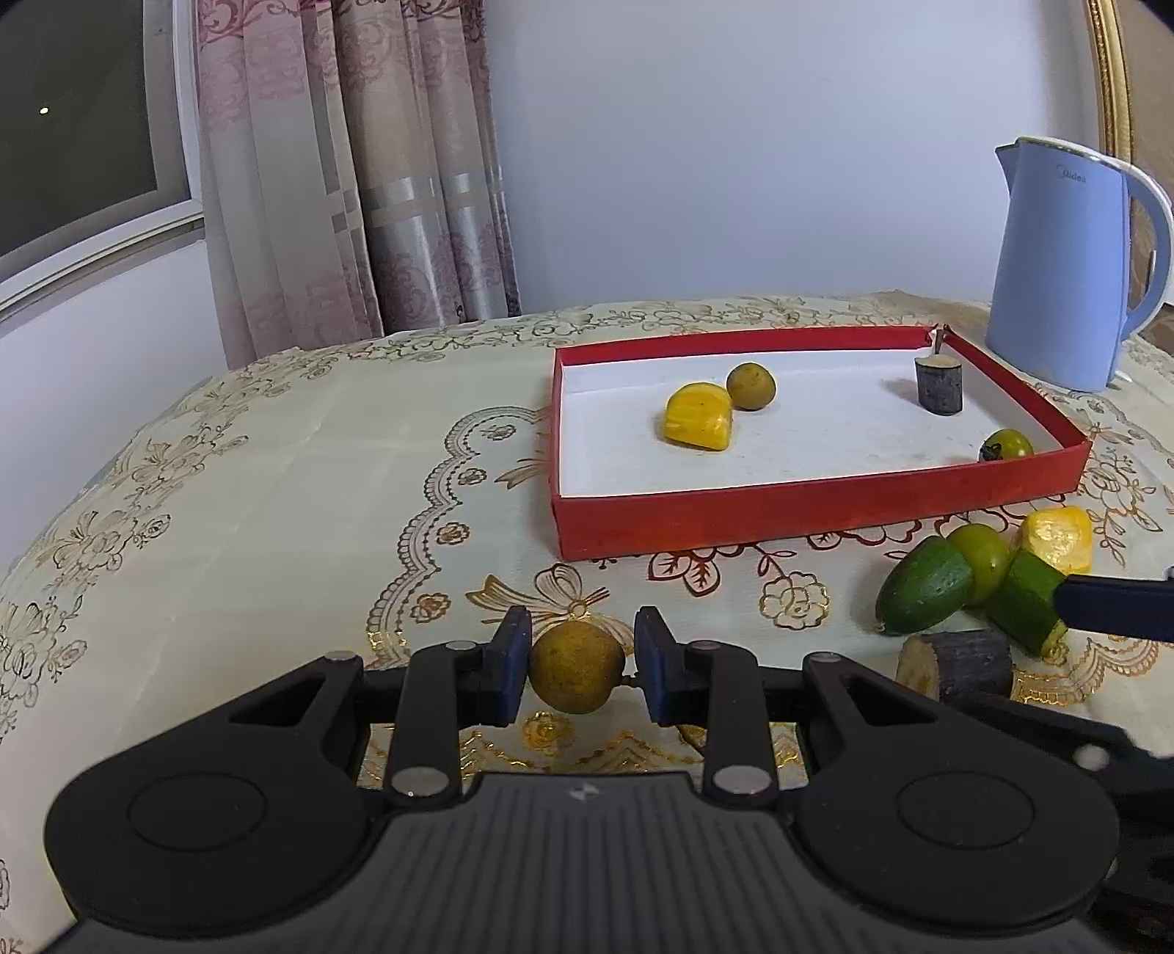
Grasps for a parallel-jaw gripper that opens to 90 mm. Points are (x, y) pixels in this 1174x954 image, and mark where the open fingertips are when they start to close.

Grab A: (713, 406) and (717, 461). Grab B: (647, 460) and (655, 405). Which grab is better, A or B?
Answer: A

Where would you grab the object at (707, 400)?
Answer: [[647, 429], [748, 432]]

